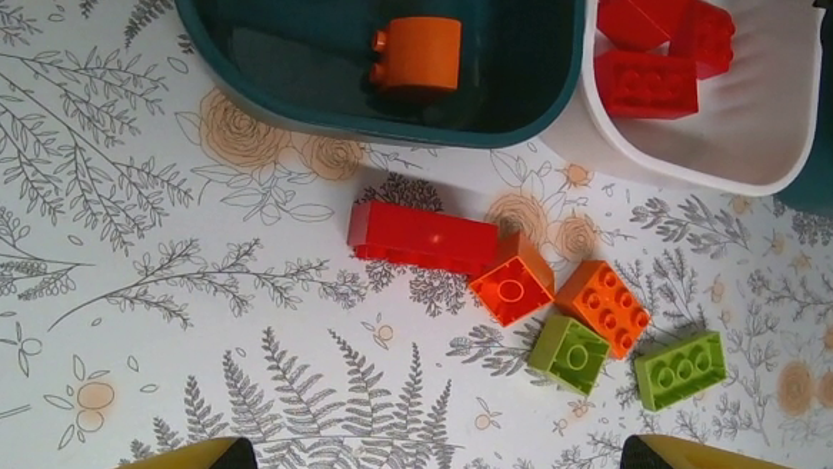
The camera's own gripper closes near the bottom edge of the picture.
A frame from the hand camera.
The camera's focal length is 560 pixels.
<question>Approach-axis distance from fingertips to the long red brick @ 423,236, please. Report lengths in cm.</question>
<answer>15.8 cm.</answer>
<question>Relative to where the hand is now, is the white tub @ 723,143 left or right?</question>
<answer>Right.</answer>
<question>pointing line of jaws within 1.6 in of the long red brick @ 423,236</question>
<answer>Yes.</answer>
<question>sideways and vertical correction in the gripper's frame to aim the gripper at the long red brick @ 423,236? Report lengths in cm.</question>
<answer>0.4 cm left, 2.8 cm down.</answer>
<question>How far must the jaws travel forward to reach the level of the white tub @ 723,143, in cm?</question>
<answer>27.4 cm.</answer>
